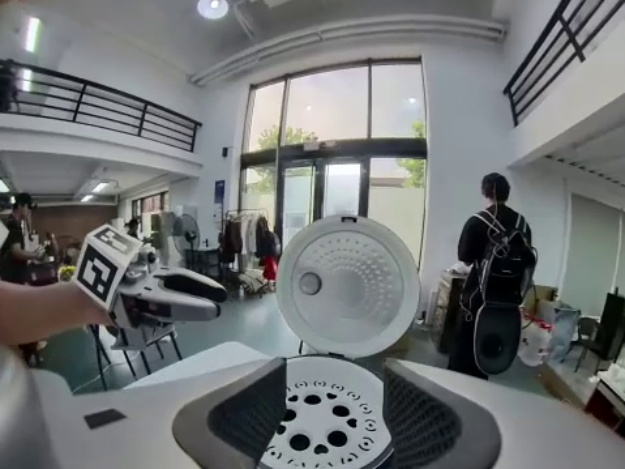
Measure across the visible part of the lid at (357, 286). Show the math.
True size ≈ 26.6 cm
Edges: (279, 272), (418, 298)
Size in pixels = √((418 - 279)² + (298 - 272)²) = 141 px
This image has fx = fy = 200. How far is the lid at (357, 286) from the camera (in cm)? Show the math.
Depth = focal length × true size / size in pixels = 200 × 26.6 / 141 = 37.7 cm
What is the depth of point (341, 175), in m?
3.152
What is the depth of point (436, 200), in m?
2.536
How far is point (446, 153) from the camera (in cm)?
238.0
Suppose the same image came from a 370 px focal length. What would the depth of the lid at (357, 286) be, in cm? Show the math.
Depth = focal length × true size / size in pixels = 370 × 26.6 / 141 = 69.8 cm
